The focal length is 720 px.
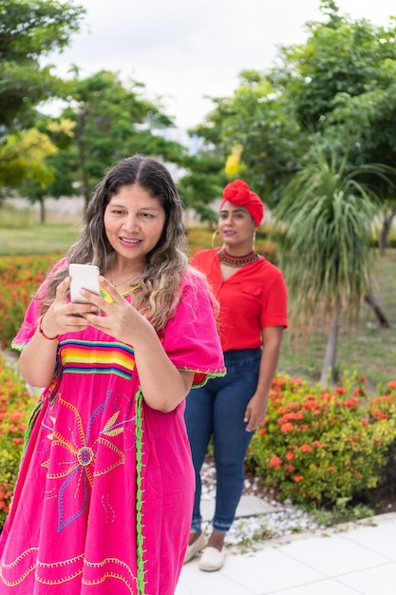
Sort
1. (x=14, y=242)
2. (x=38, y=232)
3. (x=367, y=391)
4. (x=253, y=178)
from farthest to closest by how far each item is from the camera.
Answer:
1. (x=38, y=232)
2. (x=14, y=242)
3. (x=253, y=178)
4. (x=367, y=391)

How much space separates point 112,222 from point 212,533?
197 cm

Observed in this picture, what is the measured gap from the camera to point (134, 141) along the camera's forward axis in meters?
14.8

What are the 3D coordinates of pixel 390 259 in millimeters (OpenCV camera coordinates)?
(4400, -878, 16531)

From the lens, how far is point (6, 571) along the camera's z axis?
186cm

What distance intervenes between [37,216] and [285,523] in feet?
95.7

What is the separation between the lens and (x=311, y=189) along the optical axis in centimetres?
618

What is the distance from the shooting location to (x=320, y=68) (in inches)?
292

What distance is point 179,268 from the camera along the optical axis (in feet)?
6.08

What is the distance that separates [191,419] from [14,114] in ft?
25.9

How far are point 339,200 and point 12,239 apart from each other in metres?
18.5

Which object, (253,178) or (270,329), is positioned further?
(253,178)

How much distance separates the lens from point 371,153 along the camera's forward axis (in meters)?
7.28

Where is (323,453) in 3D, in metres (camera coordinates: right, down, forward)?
(0.68, 0.85, 3.95)

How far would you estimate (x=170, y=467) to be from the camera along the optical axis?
5.98ft

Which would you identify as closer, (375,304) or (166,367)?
(166,367)

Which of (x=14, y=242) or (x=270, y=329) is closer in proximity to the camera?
(x=270, y=329)

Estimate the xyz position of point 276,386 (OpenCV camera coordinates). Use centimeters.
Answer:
(53, 59, 484)

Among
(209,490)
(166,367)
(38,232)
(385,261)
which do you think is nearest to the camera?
(166,367)

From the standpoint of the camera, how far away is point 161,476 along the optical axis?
1799 millimetres

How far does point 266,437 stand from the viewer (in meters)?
4.23

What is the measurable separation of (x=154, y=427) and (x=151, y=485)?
0.14m

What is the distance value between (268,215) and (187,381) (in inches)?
261
